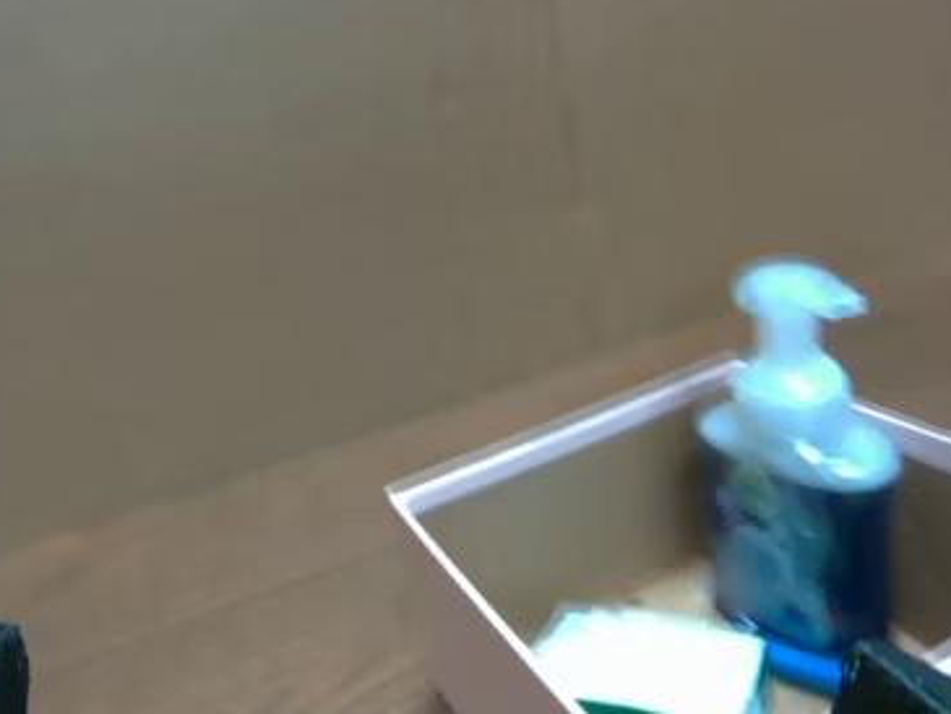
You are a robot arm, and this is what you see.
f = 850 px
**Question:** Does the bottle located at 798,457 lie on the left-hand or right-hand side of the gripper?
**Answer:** That's right.

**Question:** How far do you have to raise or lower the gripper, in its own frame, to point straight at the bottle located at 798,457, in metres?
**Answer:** It's 0.099 metres down in the gripper's frame.

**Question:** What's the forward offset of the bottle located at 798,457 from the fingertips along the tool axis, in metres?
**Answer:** Estimated 0.205 metres.

